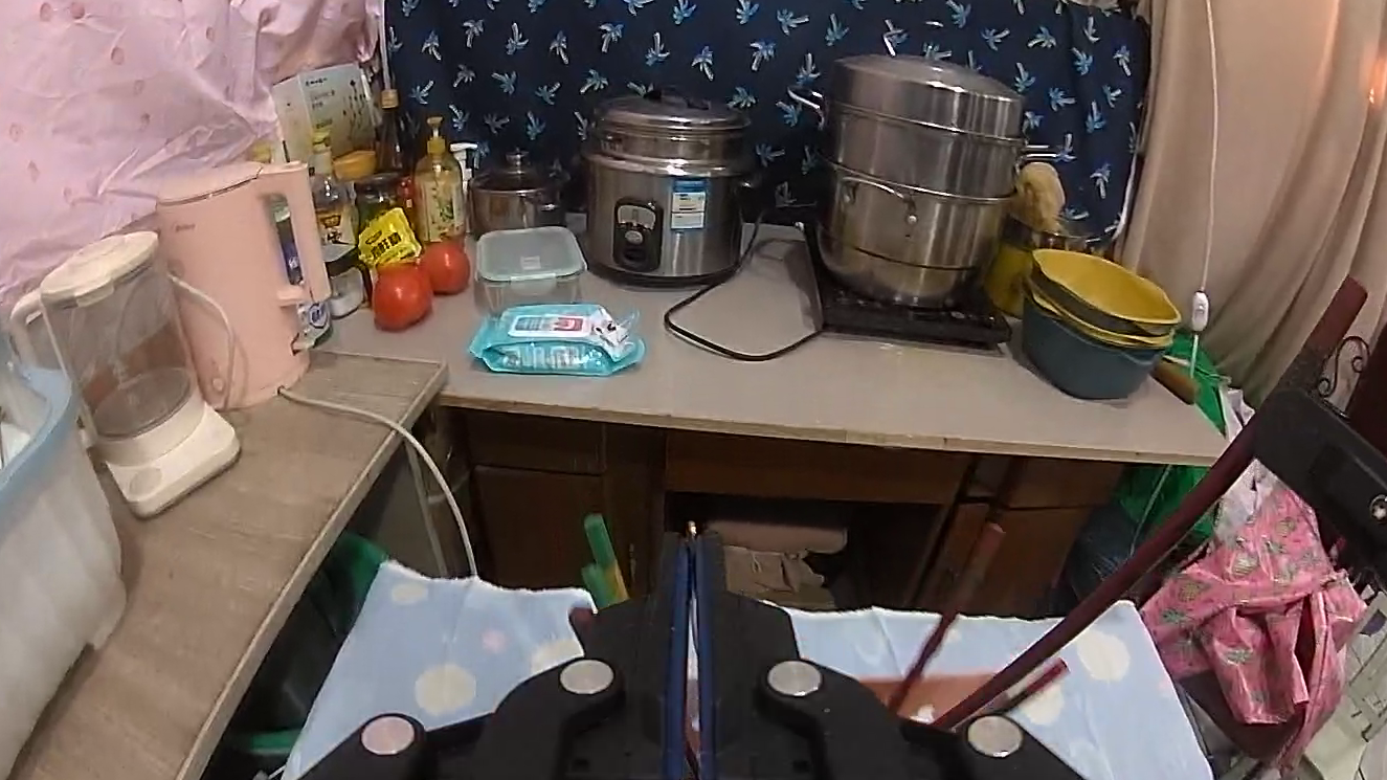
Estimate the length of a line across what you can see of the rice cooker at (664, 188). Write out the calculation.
Actual size ≈ 22.2 cm
Edges: (587, 188), (740, 188)
Size in the image = 740 − 587 = 153 px
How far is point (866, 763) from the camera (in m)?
0.061
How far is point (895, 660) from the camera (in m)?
0.453
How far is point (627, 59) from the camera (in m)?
1.034
